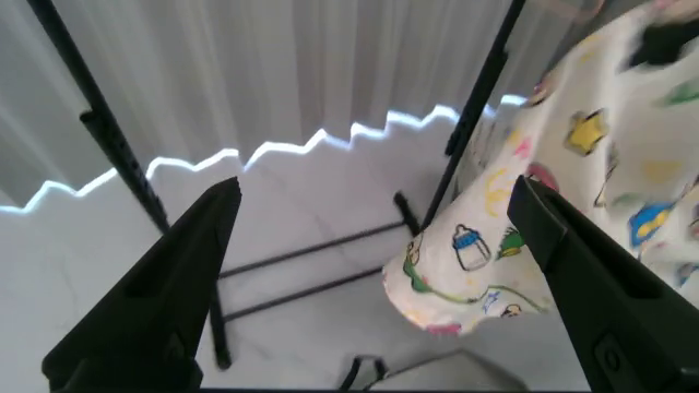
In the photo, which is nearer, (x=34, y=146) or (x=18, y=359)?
(x=18, y=359)

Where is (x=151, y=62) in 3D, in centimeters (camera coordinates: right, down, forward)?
(-55.7, -38.5, 100.3)

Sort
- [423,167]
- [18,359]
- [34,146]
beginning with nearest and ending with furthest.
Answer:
1. [18,359]
2. [34,146]
3. [423,167]

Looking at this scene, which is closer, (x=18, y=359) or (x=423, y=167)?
(x=18, y=359)

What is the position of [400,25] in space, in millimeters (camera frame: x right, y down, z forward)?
(178, -582, 1197)

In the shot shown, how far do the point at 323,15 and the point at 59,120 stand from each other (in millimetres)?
843

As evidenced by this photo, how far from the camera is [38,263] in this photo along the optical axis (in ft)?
3.49

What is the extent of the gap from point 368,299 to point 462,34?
102.3cm

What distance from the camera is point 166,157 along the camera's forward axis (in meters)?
1.29

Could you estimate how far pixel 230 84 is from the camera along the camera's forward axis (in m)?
1.15

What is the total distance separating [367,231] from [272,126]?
1.758 feet

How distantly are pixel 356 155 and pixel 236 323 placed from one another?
0.77m

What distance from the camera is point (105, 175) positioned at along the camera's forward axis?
1.23m

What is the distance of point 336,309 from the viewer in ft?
3.53

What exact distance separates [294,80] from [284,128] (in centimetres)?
21.2

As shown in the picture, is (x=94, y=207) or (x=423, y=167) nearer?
(x=94, y=207)

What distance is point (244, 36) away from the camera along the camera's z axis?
3.417 feet

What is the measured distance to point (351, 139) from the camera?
146.6 centimetres

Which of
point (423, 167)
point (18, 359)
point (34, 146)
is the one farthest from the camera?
point (423, 167)

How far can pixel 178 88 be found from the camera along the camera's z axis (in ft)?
3.59

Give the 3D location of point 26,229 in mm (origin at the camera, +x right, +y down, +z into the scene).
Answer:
(-1019, 101, 1119)

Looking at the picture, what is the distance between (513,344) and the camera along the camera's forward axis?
3.493 feet

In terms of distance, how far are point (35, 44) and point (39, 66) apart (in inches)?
2.39
